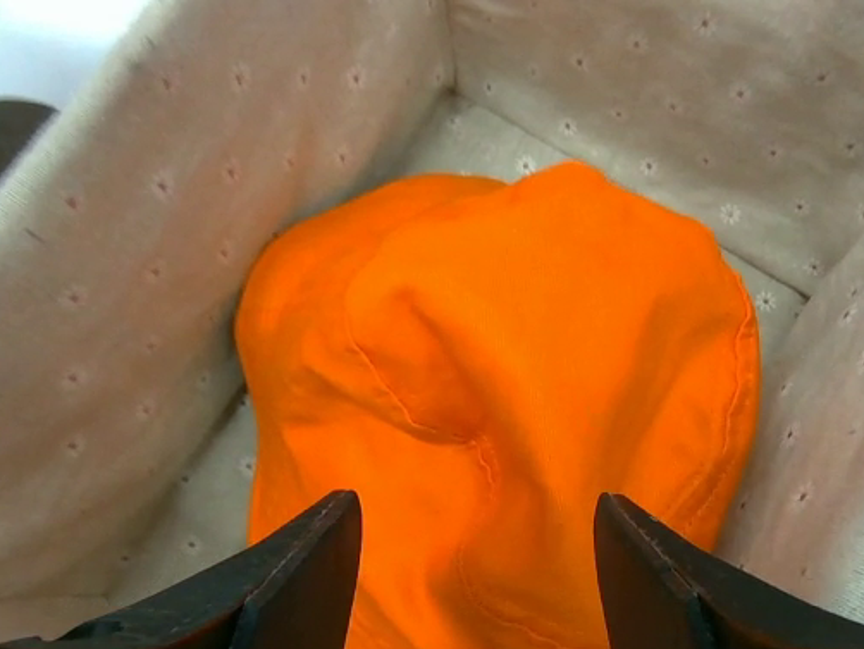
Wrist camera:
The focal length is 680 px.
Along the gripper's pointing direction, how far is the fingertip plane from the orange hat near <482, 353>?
About 4.1 cm along the axis.
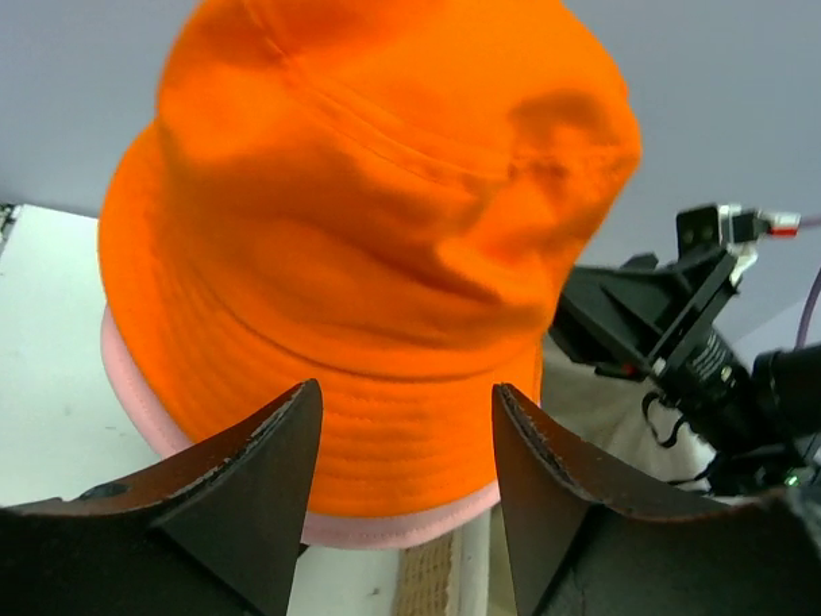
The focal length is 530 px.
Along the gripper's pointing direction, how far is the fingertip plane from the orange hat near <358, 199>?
About 3.7 cm along the axis.
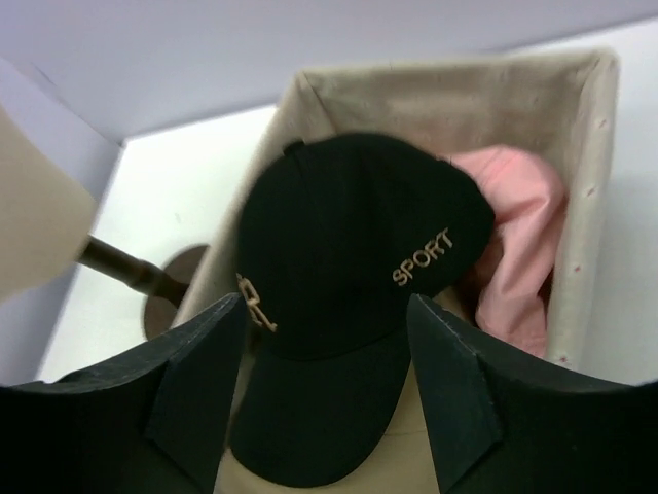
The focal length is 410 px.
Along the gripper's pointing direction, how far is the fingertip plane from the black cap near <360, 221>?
About 8.5 cm along the axis.
